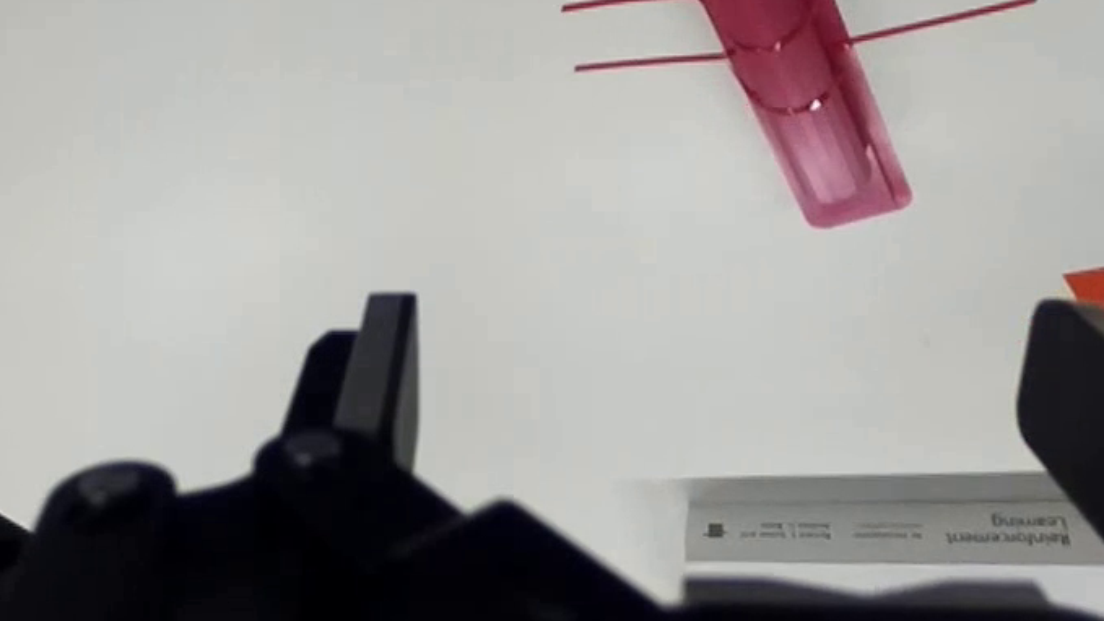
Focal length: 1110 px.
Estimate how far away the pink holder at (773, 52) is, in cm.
40.0
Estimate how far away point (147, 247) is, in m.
0.566
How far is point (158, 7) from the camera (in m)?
0.464
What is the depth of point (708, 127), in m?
0.459
